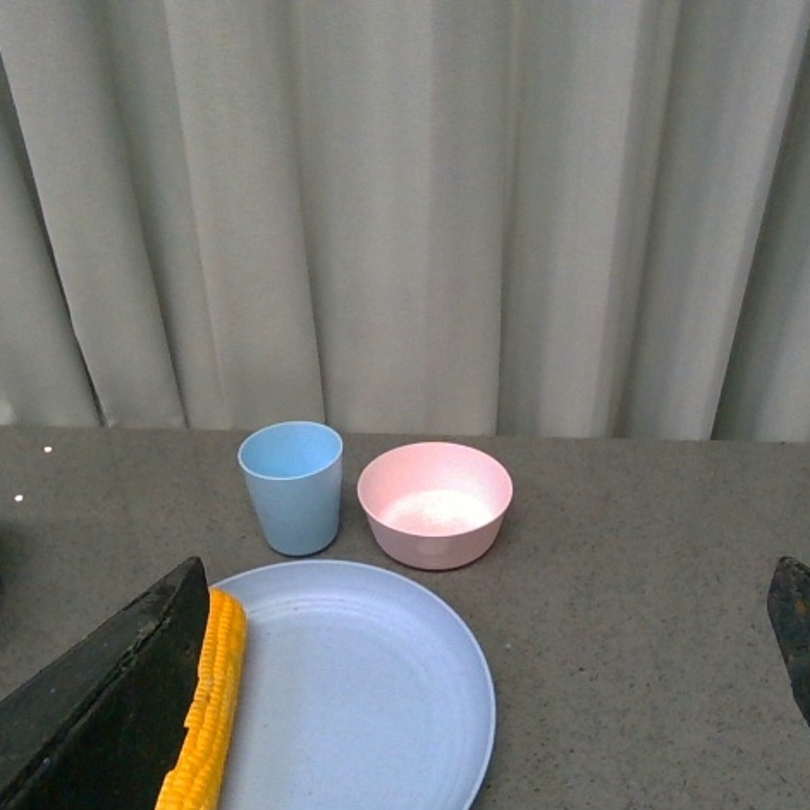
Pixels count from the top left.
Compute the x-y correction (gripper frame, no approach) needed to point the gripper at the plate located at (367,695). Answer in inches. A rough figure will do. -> 2 in to the left / 11 in down
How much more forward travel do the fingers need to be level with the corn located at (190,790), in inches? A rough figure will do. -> 5 in
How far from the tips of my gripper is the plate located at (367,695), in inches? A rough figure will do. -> 14 in
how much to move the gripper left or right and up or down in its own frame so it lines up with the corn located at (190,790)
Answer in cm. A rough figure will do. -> 12 cm to the left / 24 cm down
